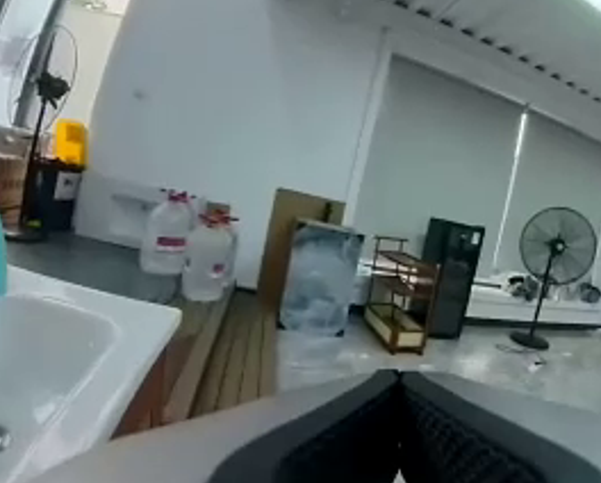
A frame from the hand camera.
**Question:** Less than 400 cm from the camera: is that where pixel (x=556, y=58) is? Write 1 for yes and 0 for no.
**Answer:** 1

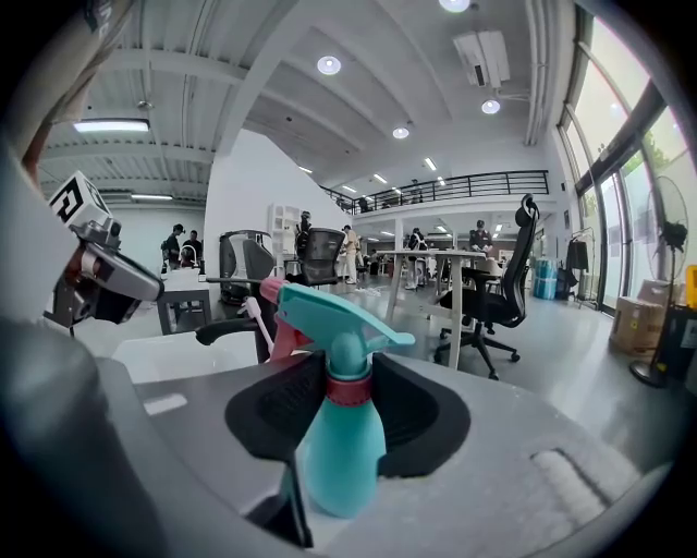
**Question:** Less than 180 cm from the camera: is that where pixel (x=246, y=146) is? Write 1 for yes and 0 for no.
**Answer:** 0

